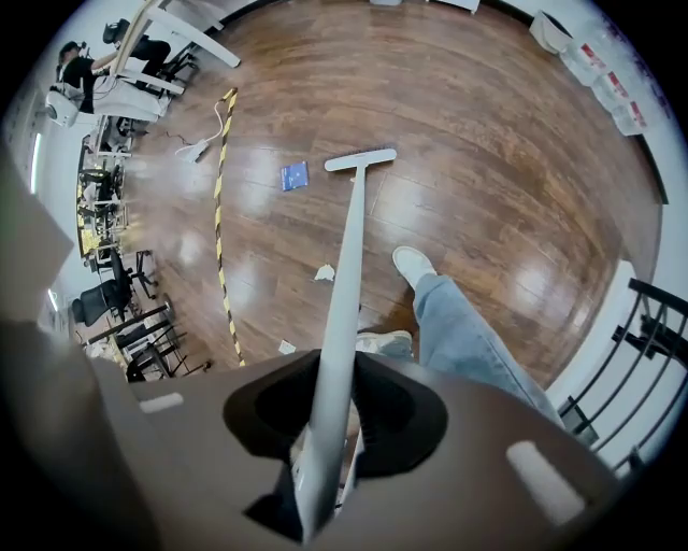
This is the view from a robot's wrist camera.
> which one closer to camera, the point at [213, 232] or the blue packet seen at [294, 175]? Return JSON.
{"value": "blue packet seen at [294, 175]"}
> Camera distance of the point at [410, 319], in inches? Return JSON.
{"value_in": 23.9}
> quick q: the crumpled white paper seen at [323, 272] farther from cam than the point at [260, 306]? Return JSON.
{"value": false}
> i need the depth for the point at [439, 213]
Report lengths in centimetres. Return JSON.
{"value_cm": 48.8}
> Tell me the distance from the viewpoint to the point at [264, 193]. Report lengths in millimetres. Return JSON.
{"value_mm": 639}
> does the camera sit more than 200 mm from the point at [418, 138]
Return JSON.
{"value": true}
